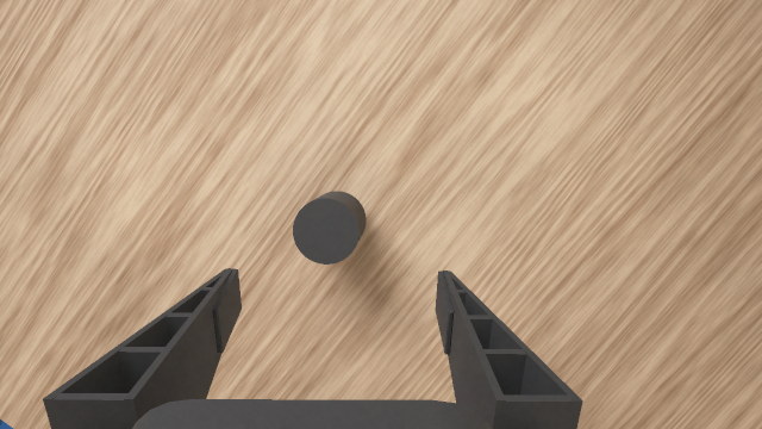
planar fingertip move to the cap at (x=329, y=228) (metres; positive means right and up) ... -0.004, 0.019
point (x=610, y=256) L-R distance from jaws (metres; positive means right) ... 0.115
point (x=659, y=150) lateral offset from jaws (metres; positive means right) ... 0.132
remaining fingertip advance to point (x=610, y=256) (metres) ... 0.030
